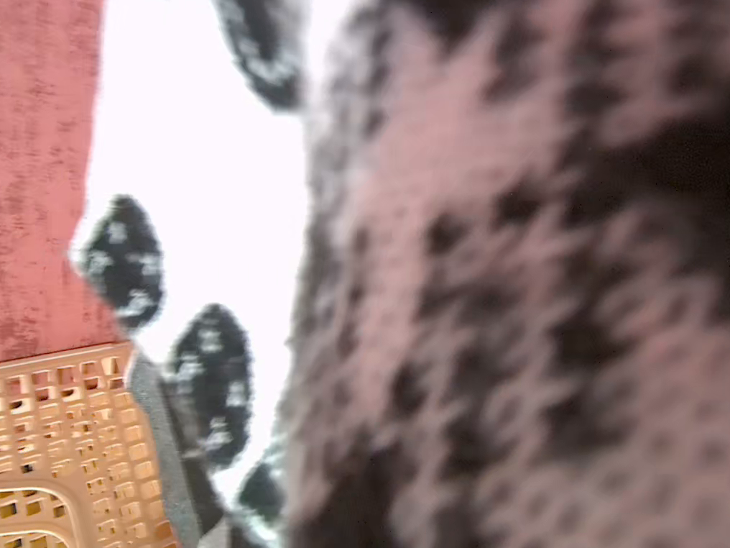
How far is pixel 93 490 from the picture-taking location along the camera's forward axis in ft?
1.591

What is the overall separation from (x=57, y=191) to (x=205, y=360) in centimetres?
31.7

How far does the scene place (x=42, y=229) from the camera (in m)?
0.455

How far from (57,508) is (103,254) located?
1.338ft

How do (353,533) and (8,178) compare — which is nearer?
(353,533)

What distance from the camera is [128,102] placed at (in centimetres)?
21.6

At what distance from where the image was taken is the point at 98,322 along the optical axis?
1.811 feet

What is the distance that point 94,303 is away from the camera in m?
0.535

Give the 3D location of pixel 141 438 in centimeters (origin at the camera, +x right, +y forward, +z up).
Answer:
(-23.0, 52.9, -16.2)

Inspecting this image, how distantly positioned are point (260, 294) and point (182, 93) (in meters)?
0.073

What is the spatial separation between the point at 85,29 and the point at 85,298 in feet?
0.829

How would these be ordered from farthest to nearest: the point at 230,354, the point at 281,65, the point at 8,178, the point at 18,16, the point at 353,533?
the point at 8,178 > the point at 18,16 > the point at 230,354 > the point at 281,65 > the point at 353,533

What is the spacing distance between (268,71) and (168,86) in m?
0.066

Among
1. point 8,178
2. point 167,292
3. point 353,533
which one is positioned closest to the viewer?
point 353,533

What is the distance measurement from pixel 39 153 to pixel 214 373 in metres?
0.313

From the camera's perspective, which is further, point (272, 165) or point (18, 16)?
point (18, 16)

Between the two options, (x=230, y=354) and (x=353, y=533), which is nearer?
(x=353, y=533)

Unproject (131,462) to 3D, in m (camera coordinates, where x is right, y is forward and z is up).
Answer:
(-0.231, 0.509, -0.178)

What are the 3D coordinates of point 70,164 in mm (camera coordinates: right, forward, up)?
(-238, 432, 83)

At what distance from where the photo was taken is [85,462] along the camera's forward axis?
500mm

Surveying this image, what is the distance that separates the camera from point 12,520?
51.6 centimetres

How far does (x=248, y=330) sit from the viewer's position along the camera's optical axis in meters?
0.187

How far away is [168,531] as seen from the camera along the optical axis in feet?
1.585
